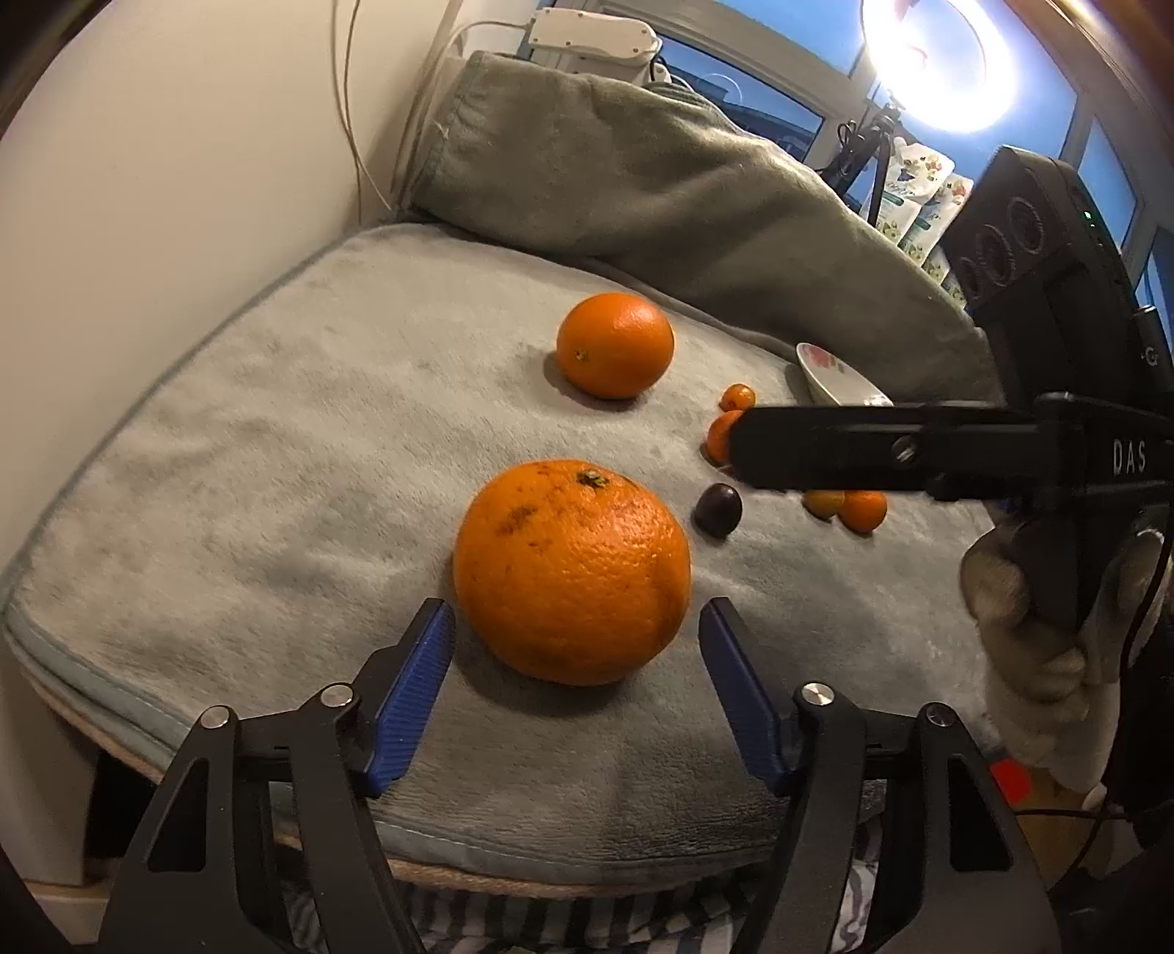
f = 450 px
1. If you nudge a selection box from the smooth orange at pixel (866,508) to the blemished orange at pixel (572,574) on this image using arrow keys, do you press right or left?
Left
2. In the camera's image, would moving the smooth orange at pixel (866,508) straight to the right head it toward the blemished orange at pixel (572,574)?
No
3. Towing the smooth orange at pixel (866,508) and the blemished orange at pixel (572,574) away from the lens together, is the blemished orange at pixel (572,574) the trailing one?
Yes
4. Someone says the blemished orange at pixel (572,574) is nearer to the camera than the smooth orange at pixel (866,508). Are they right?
Yes
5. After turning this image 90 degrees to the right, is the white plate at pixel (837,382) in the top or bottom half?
Bottom
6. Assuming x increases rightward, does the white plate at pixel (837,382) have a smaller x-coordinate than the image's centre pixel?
No
